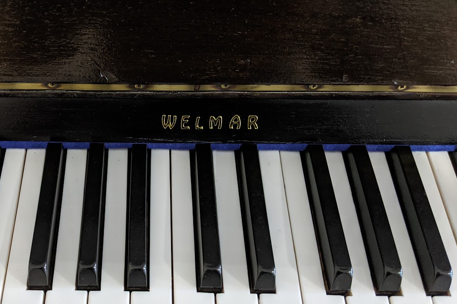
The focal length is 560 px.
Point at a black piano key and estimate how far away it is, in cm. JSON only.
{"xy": [373, 221], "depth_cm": 35.2}
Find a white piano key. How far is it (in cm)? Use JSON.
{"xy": [315, 295], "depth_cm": 34.0}
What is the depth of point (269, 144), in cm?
39.0
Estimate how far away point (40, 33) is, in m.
0.34
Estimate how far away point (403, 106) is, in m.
0.36
